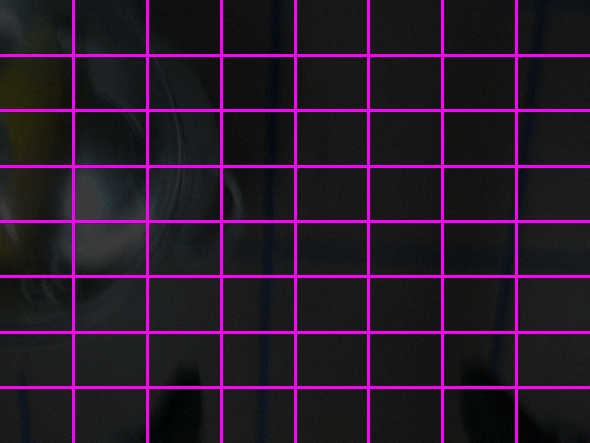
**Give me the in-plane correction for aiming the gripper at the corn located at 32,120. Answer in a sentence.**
Go 19.9 cm to the left and 11.5 cm up.

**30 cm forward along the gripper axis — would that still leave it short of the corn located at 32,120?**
No.

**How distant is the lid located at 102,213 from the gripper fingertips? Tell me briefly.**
Roughly 26.7 cm.

